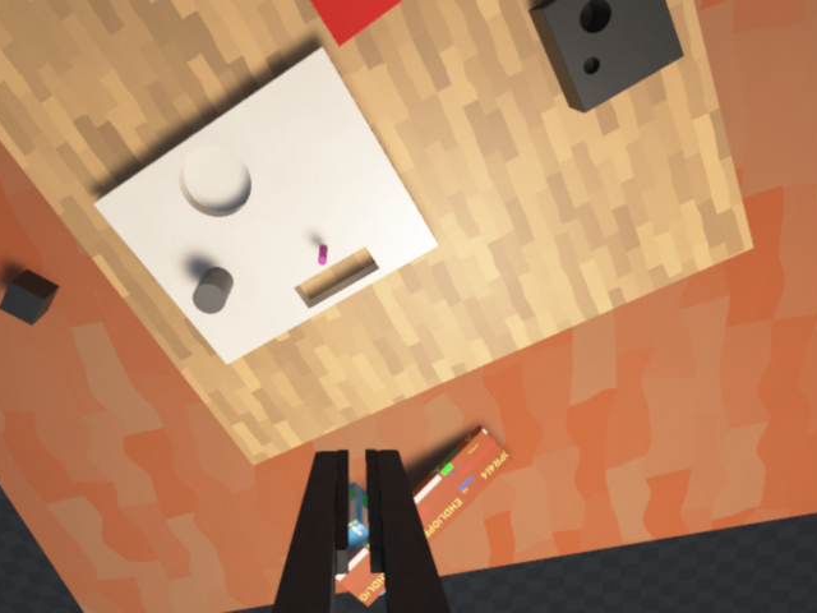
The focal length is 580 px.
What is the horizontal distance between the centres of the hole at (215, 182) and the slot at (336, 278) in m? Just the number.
0.097
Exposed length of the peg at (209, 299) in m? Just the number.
0.028
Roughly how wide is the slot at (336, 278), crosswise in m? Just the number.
0.019
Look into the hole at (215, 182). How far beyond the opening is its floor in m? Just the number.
0.013
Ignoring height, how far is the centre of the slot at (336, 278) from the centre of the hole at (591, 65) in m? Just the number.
0.191
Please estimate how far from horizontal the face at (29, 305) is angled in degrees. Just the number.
0
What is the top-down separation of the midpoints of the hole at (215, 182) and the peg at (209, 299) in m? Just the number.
0.066
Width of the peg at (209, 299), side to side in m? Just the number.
0.021
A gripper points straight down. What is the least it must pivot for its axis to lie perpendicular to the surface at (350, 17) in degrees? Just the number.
29
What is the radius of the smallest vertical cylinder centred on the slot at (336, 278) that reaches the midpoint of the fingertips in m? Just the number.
0.065
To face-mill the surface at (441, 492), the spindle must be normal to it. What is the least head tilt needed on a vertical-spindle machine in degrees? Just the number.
20
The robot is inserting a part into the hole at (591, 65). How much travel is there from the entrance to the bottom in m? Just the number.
0.009
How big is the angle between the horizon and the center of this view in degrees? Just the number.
64
